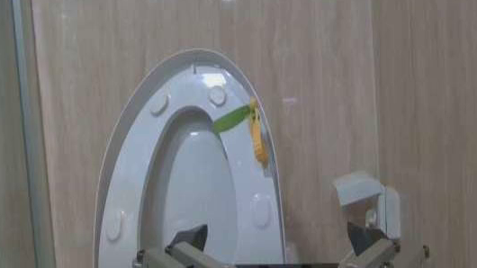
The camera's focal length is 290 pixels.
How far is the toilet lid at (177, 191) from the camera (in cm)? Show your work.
Physical size ≈ 38.2 cm
Endpoints: (97, 199), (277, 183)
Size in the image = √((277 − 97)² + (199 − 183)²) = 181 px
Depth = focal length × physical size ÷ size in the image = 290 × 38.2 ÷ 181 = 61.2 cm
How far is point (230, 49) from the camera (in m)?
0.906
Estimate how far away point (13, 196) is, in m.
0.882
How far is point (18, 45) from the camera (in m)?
0.900
